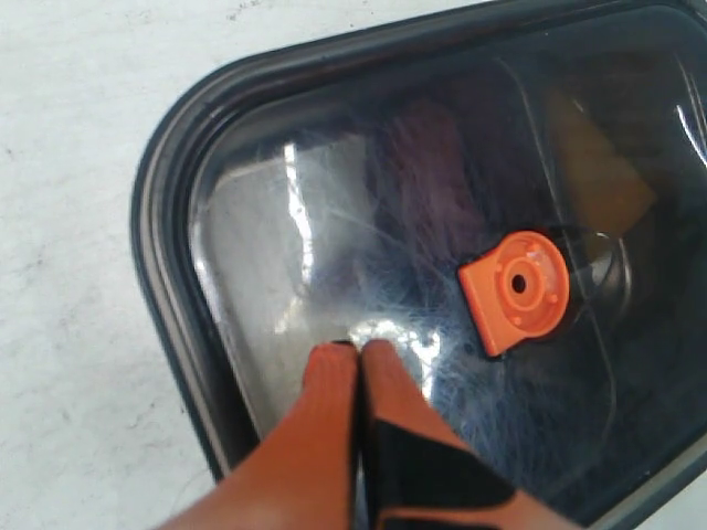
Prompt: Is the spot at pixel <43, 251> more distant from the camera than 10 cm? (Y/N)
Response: Y

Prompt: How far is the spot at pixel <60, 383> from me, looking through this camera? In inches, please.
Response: Close to 5.9 in.

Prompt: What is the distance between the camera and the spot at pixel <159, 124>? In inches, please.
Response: It's roughly 6.4 in from the lens.

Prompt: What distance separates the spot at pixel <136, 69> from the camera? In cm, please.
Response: I'd estimate 16.0 cm.

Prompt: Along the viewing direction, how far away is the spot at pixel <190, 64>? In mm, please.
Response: Around 167 mm.

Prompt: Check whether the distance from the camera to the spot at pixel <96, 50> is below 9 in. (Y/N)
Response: Y

